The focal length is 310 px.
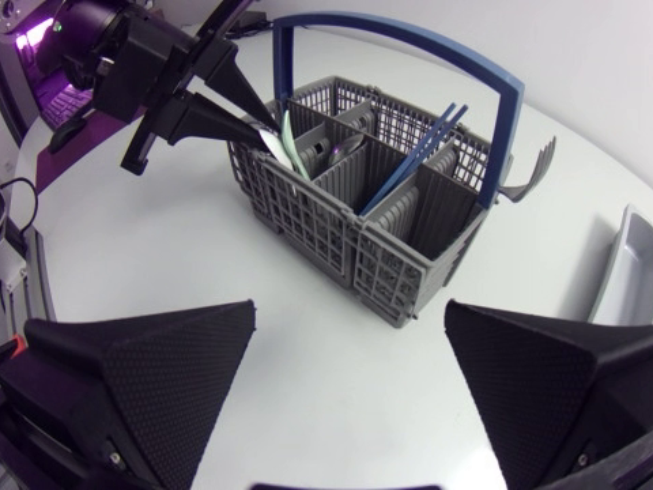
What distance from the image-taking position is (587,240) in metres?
0.307

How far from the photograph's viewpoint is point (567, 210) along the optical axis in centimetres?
33.8

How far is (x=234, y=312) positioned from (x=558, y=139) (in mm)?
619

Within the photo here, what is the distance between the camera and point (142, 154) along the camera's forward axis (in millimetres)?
202

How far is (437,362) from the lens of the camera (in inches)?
9.66

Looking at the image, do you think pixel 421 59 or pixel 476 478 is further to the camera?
pixel 421 59

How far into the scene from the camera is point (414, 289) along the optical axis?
190 mm

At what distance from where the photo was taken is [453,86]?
54.5 cm

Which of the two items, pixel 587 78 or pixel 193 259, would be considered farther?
pixel 587 78

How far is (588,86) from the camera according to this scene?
387 mm

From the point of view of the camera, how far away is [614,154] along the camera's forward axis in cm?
42.1

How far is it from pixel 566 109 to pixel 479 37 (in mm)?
248

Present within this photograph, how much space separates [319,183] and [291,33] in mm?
142

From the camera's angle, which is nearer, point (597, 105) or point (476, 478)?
point (476, 478)

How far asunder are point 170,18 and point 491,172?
2.228m

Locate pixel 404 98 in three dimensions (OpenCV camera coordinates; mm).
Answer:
(139, -267, 506)

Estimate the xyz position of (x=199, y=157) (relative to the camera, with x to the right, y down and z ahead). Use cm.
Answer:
(-19.5, -13.0, 42.9)
